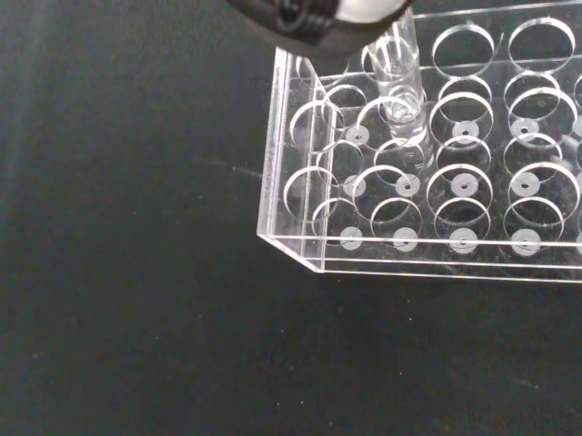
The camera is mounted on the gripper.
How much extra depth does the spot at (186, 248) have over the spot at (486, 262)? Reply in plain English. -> The spot at (186, 248) is farther from the camera than the spot at (486, 262) by 47mm.
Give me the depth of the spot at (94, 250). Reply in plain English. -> The picture puts the spot at (94, 250) at a depth of 295mm.
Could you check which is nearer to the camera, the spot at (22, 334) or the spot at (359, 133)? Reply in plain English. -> Of the spot at (22, 334) and the spot at (359, 133), the one in front from the camera's view is the spot at (359, 133).
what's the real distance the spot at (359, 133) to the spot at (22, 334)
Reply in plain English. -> The distance separating the spot at (359, 133) and the spot at (22, 334) is roughly 204mm.
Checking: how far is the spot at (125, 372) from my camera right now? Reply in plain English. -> Along the camera's viewing axis, the spot at (125, 372) is 271mm out.
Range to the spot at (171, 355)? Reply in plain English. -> The distance between the lens and the spot at (171, 355) is 266mm.
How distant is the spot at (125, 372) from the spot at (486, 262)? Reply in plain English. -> The distance separating the spot at (486, 262) and the spot at (125, 372) is roughly 175mm.
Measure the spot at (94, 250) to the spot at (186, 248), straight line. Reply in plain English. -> The spot at (94, 250) and the spot at (186, 248) sit about 55mm from each other.
